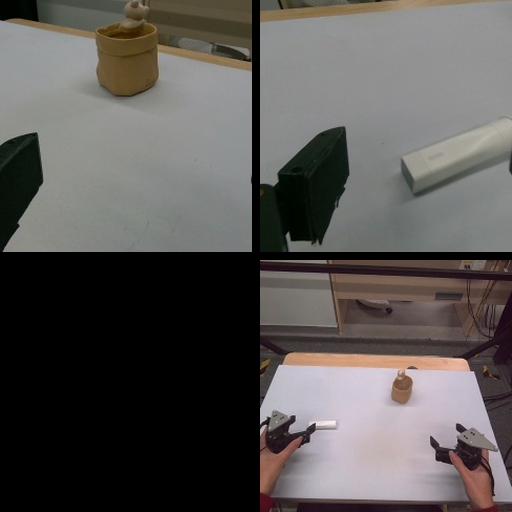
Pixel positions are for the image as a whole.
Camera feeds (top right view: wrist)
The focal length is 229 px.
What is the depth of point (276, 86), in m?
0.216
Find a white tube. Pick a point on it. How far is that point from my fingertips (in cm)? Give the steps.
Where the fingertips would meet: at (425, 141), depth ≈ 11.4 cm
White tube: at (455, 152), depth ≈ 15.2 cm
Ahead = object depth − fingertip depth = 15.2 − 11.4 = 3.8 cm
Right of the fingertips ≈ 2.3 cm
Down from the fingertips ≈ 1.0 cm
Distance = √(ahead² + right² + down²) = √(3.8² + 2.3² + 1.0²) = 4.6 cm
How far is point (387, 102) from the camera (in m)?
0.210
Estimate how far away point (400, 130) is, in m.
0.188
